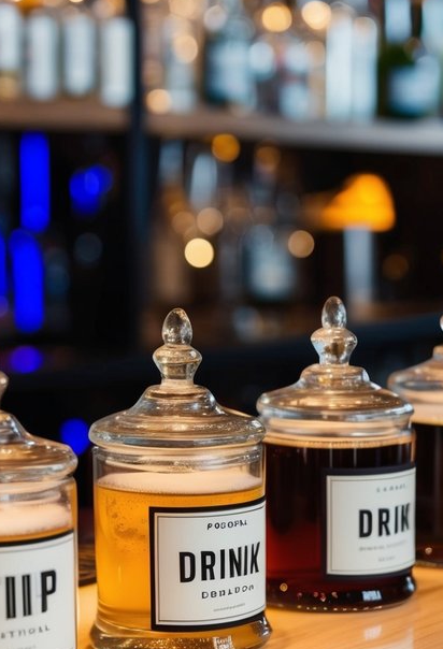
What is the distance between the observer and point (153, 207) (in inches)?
129

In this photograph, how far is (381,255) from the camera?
403 cm

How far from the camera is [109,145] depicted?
2.81 meters

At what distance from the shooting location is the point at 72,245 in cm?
295

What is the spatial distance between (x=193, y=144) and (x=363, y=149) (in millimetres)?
572

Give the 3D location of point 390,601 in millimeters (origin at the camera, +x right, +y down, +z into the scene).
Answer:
(114, 186, 960)

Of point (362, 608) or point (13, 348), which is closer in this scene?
point (362, 608)

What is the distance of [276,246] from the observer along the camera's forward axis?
133 inches

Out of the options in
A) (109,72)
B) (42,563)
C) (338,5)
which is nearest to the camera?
(42,563)

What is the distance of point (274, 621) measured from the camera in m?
0.93

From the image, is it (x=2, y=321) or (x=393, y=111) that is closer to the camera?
(x=2, y=321)

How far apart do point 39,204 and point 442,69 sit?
4.21ft

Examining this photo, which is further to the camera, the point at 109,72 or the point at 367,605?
the point at 109,72

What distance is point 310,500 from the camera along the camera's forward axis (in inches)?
36.9

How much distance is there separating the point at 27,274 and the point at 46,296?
56mm

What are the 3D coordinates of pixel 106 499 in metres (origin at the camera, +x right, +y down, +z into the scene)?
(-0.07, 0.10, 0.85)

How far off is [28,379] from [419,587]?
1472 millimetres

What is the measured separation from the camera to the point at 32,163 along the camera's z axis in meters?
2.96

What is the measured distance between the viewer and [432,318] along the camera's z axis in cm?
340

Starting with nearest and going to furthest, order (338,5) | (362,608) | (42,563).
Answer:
1. (42,563)
2. (362,608)
3. (338,5)

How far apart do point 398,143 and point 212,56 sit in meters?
0.63

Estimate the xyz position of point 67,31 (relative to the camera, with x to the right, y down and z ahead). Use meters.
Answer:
(-0.28, -0.53, 2.66)

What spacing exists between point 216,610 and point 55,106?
6.12 ft
